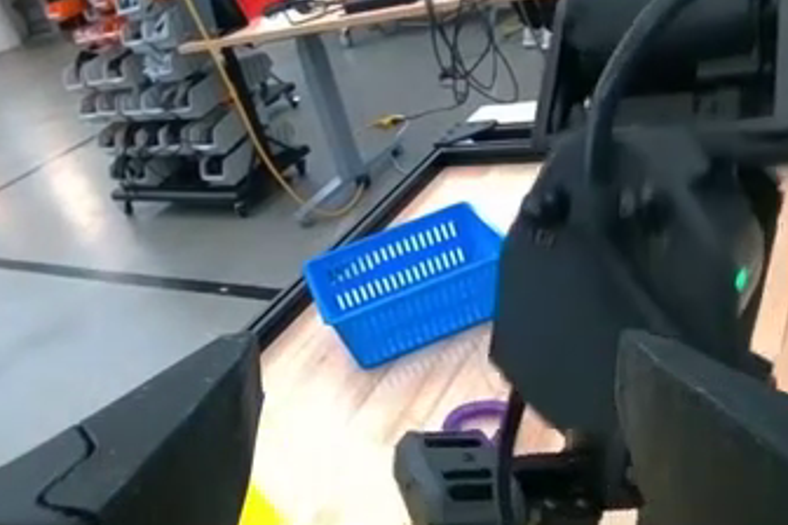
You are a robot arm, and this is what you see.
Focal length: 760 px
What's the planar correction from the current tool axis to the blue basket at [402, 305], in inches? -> 0.3 inches to the right; 7.1 inches down
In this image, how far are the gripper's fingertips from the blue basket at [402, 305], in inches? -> 17.7 inches
